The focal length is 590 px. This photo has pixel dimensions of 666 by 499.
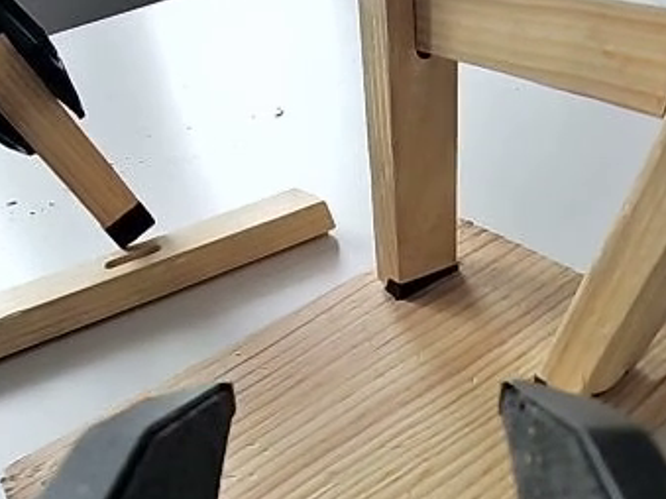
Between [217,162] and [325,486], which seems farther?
[217,162]

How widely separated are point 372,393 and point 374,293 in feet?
0.194

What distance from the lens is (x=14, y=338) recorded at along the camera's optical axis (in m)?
0.300

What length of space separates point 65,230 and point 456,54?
28.4cm

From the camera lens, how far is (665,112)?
15.6 cm

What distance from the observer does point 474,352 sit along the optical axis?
0.710ft

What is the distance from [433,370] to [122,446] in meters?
0.155

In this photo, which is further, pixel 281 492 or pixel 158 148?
pixel 158 148

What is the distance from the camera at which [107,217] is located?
0.324m

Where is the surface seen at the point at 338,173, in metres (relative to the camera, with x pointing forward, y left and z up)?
(0.409, -0.005, 0.048)

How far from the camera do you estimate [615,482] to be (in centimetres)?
6.1

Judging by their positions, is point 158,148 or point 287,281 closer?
point 287,281

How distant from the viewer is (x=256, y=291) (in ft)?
1.039

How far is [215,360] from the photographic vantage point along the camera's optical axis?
0.787ft

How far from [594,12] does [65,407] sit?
0.251 metres

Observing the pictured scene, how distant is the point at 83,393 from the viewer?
0.274m

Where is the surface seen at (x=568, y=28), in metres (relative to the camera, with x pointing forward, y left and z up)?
(0.175, -0.066, 0.061)

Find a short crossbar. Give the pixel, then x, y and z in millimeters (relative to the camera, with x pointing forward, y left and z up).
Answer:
(48,130), at (309, 132, 53)
